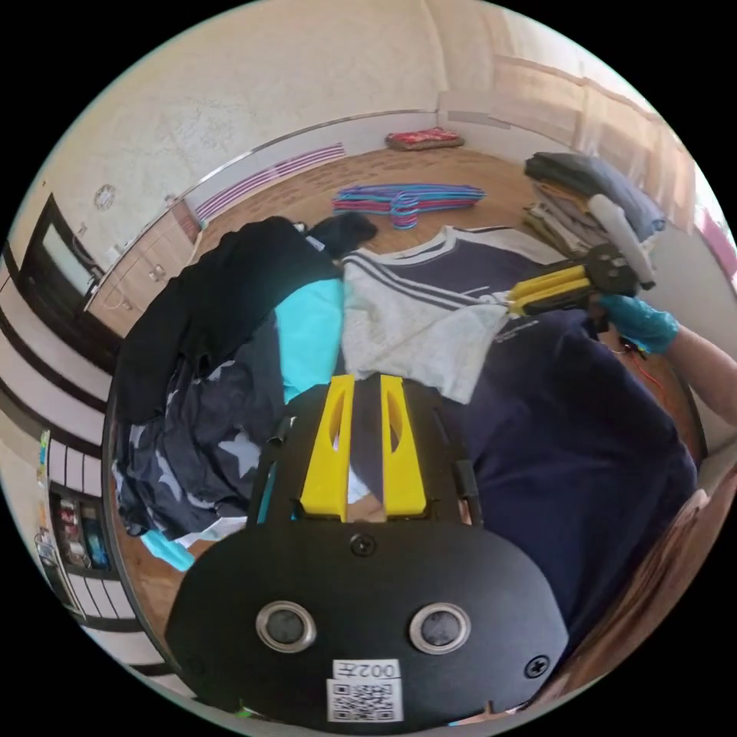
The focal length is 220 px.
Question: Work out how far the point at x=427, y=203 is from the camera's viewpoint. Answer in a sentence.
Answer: The camera is separated from the point at x=427, y=203 by 51.9 cm.

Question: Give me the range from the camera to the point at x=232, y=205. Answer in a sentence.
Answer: The depth of the point at x=232, y=205 is 122.6 cm.

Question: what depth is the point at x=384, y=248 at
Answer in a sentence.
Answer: Looking through the camera, the point at x=384, y=248 is about 47.3 cm away.

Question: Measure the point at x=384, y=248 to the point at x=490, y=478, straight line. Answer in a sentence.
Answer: Between the point at x=384, y=248 and the point at x=490, y=478, the distance is 51.0 cm.

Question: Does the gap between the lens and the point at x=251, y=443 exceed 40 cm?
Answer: no

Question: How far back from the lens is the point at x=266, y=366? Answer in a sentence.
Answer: The depth of the point at x=266, y=366 is 25.7 cm.

